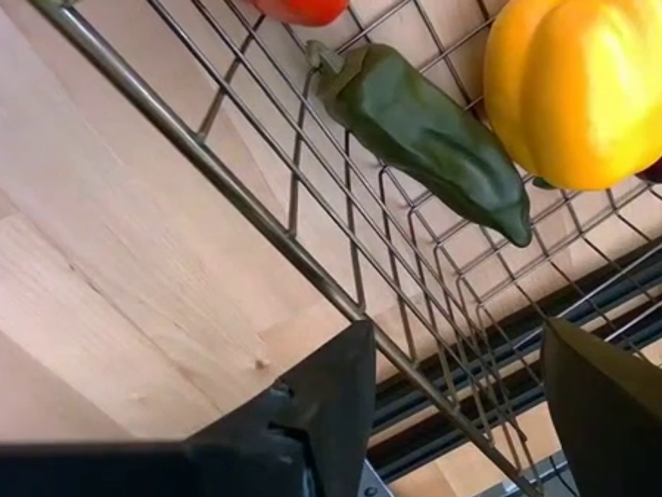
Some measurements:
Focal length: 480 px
If an object sitting exactly at the photo's centre swapped places with the yellow pepper at <584, 89>, which way would that object move, right or left?
Right
After a left-right flip of the image, is the green pepper at <423, 133> to the right or left of the yellow pepper at <584, 89>?
Right
